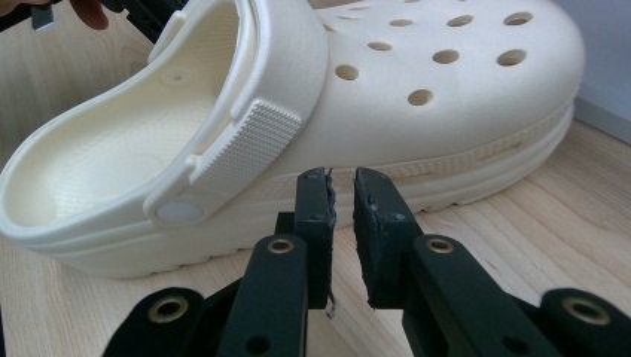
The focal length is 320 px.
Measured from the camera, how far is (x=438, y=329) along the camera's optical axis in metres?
0.065

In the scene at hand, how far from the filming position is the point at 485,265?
0.458ft

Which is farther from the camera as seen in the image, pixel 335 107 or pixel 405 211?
pixel 335 107

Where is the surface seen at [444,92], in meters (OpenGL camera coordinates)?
(0.050, 0.033, -0.125)

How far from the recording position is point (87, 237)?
0.451 ft

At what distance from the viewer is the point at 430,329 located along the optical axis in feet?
0.218

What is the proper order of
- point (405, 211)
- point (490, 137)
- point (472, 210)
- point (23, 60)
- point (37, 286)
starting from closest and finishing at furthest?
point (405, 211)
point (490, 137)
point (472, 210)
point (37, 286)
point (23, 60)

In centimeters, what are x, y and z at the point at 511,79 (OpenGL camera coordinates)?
(7.6, 3.8, -12.4)

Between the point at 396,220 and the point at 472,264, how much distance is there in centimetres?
1.8

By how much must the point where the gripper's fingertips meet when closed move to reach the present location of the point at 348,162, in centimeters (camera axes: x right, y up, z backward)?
(0.3, 1.2, -0.2)

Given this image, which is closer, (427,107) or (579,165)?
(427,107)

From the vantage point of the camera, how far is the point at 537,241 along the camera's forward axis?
14.1 centimetres

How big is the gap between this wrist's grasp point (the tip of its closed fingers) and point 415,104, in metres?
0.048

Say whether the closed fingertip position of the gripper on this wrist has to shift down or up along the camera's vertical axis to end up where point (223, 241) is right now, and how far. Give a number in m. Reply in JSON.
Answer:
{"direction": "down", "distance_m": 0.023}

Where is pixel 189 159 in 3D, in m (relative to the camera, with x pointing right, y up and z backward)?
(-0.038, 0.005, -0.097)

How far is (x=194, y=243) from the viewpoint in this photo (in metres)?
0.150

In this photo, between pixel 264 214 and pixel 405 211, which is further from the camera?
pixel 264 214

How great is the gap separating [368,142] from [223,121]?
5.3 cm

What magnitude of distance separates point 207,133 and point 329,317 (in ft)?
0.311

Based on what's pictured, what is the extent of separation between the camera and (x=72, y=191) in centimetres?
16.3

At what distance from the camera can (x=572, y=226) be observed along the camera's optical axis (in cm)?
14.1

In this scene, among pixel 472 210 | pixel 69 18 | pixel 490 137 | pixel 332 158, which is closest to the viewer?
pixel 332 158

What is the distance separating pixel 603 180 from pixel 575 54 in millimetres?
62

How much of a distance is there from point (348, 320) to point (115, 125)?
6.04 inches

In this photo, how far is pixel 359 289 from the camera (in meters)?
0.144

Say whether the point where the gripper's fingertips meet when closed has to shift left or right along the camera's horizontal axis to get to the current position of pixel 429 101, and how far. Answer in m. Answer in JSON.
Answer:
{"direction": "right", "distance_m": 0.035}

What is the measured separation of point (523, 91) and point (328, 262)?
0.105 metres
